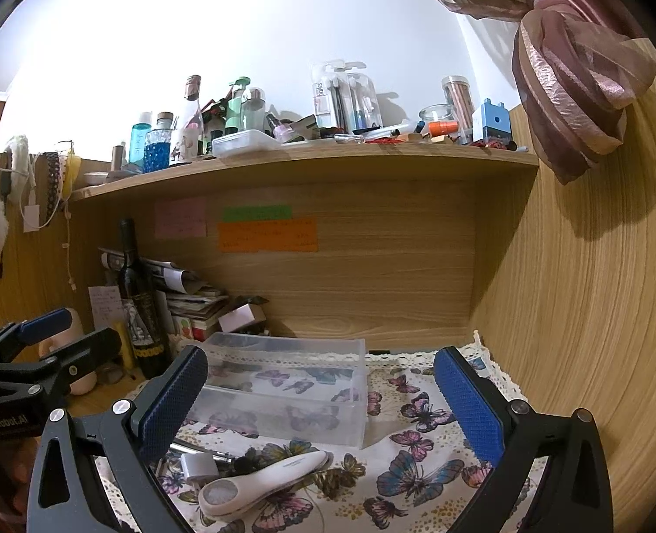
distance between the spot at pixel x=529, y=221 and the spot at pixel x=373, y=184 (mm) = 286
distance from camera to the spot at pixel x=374, y=182 (mm) = 484
camera proximity the spot at pixel x=307, y=344 vs the spot at pixel x=529, y=221 = spot at pixel x=529, y=221
the spot at pixel x=357, y=137 behind the spot at pixel x=201, y=364 (depth) (mm) = 190
